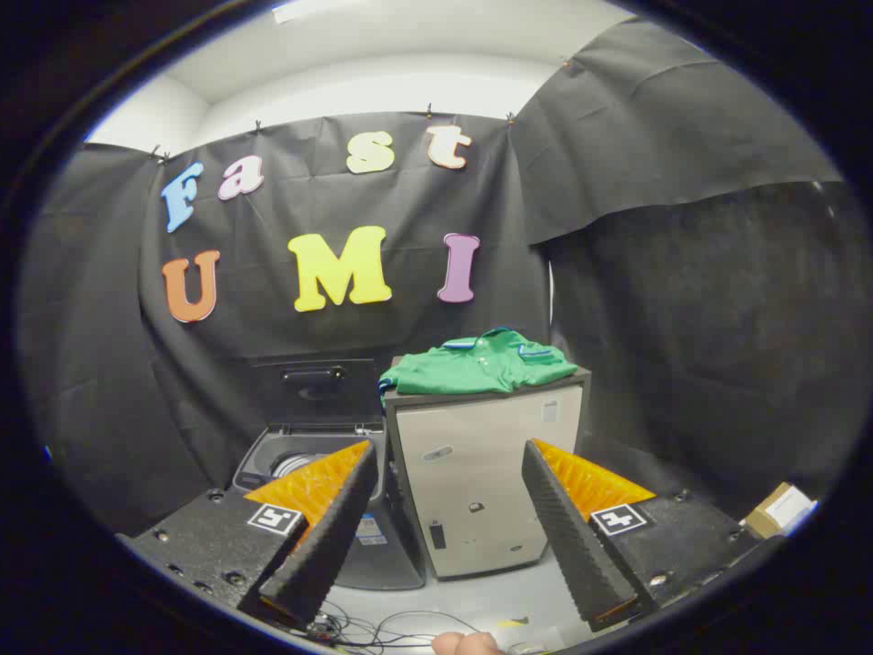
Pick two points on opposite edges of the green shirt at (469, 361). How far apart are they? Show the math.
Real span ≈ 33.7 cm
Edges: (399, 363), (565, 359)
Apparent span = sqrt((565 - 399)^2 + (363 - 359)^2) = 166 px
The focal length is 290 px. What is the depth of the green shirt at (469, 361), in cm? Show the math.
Distance from the camera = focal length * real span / apparent span = 290 * 33.7 / 166 = 58.9 cm
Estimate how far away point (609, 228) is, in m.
0.75
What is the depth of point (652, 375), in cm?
67.7
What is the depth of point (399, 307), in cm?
105.0
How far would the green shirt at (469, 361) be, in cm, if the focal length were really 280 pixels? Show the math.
Distance from the camera = focal length * real span / apparent span = 280 * 33.7 / 166 = 56.8 cm
